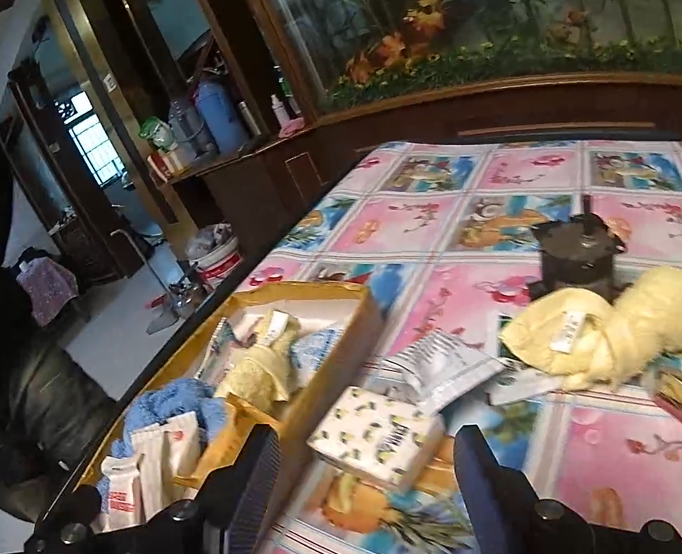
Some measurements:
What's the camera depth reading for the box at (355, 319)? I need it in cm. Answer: 30.1
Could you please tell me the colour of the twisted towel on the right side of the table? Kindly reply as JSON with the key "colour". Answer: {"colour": "yellow"}
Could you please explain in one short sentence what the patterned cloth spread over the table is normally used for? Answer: It is normally used to cover and protect a table.
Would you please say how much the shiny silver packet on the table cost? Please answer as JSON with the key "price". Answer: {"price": "cannot be determined from the photo"}
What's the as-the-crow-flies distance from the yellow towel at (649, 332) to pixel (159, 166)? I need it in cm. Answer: 219.5
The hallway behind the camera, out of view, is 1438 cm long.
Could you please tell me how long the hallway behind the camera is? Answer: It is 1438 cm long.
